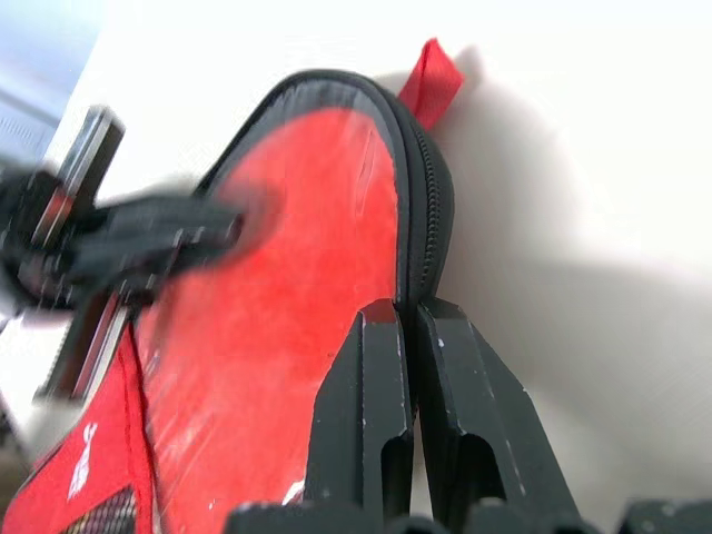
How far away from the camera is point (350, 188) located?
0.412 feet

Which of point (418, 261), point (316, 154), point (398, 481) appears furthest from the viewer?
point (316, 154)

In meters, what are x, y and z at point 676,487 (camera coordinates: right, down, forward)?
(0.066, 0.045, 0.088)

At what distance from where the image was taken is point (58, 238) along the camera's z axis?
0.555 ft

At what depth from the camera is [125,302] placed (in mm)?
190

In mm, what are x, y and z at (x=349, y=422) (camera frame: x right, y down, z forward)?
(0, 22, 63)

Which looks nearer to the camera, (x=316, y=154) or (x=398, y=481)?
(x=398, y=481)

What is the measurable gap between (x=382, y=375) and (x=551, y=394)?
59mm

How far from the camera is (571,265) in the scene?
4.40 inches

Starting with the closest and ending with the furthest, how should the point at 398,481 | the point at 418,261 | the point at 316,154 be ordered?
1. the point at 398,481
2. the point at 418,261
3. the point at 316,154

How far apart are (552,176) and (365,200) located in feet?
0.170

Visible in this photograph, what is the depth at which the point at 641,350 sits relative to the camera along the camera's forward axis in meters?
0.098

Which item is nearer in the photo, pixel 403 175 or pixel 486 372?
pixel 486 372

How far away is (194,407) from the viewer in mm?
162

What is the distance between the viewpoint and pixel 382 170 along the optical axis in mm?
117

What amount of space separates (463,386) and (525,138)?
0.295ft

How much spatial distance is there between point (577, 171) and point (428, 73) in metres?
0.052

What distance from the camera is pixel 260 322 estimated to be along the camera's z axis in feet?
0.496

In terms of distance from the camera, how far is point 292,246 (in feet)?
0.477

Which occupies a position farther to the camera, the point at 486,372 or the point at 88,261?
the point at 88,261

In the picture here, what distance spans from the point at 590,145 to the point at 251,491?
0.132 meters

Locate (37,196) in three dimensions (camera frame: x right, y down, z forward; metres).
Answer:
(-0.116, -0.026, 0.163)

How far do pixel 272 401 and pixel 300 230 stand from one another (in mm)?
53
